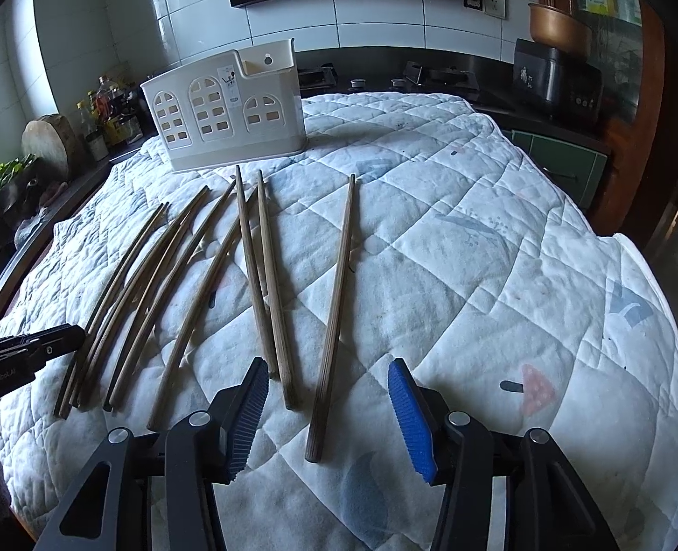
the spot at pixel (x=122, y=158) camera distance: 63.6 centimeters
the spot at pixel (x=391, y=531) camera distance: 8.2 centimeters
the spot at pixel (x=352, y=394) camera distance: 12.9 centimeters
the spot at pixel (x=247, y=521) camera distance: 8.5 centimeters
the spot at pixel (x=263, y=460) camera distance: 10.8 centimeters
